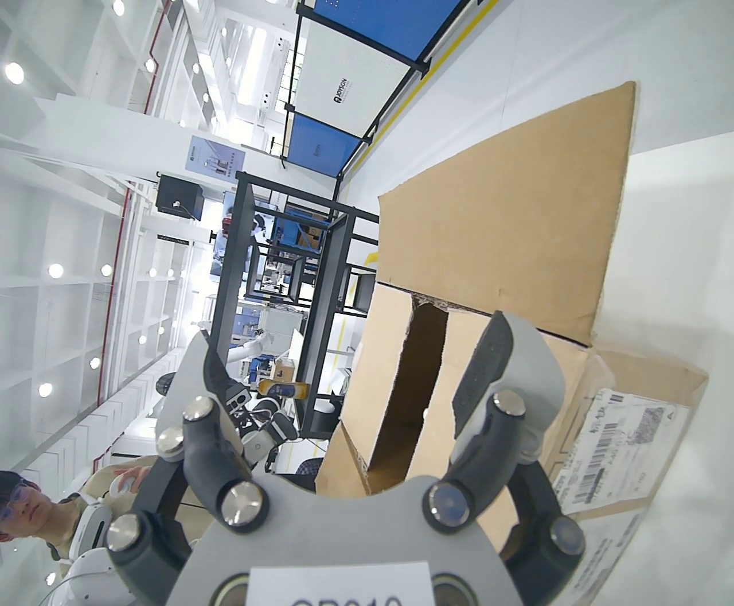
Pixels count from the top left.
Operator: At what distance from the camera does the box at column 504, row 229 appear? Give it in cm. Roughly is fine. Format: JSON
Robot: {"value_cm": 18}
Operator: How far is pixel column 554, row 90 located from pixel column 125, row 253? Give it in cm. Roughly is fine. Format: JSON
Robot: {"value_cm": 596}
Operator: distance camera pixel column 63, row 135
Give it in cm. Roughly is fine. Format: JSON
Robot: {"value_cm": 283}
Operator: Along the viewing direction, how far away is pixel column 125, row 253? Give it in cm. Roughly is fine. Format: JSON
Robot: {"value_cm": 459}
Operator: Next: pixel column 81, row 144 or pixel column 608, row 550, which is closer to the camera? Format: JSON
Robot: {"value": "pixel column 608, row 550"}
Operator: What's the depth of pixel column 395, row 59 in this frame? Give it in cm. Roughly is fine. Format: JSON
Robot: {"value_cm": 225}
